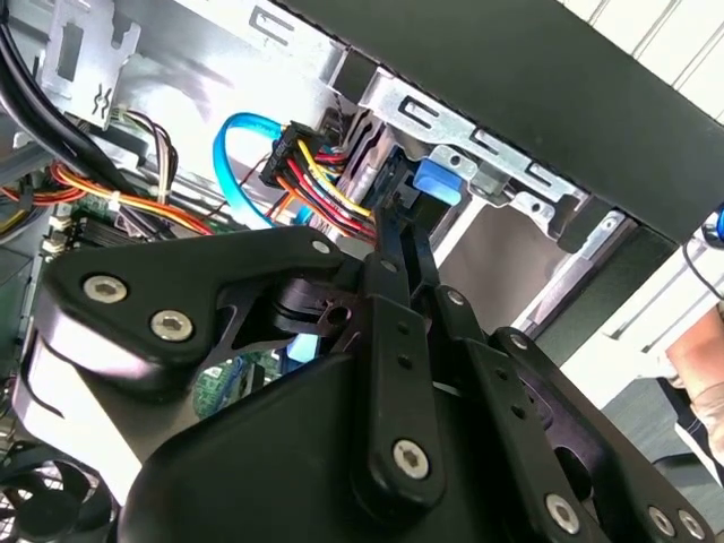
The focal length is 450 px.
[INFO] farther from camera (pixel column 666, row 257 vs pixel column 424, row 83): Pixel column 666, row 257.
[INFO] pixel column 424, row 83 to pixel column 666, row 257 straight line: 4.2 inches.
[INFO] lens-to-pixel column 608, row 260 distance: 6.2 inches.
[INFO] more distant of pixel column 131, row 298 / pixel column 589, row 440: Pixel column 589, row 440.
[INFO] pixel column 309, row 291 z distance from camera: 4.5 inches.
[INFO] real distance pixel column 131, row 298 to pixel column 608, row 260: 5.9 inches.
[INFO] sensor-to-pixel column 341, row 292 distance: 4.7 inches.
